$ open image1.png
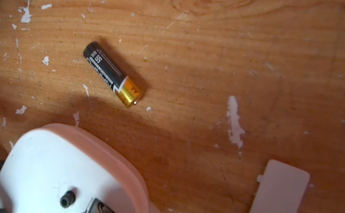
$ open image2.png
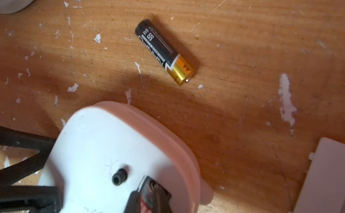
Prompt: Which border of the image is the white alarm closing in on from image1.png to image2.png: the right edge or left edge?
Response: right edge

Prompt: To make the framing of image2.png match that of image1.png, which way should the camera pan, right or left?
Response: right

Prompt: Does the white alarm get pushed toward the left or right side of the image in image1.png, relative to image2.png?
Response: left

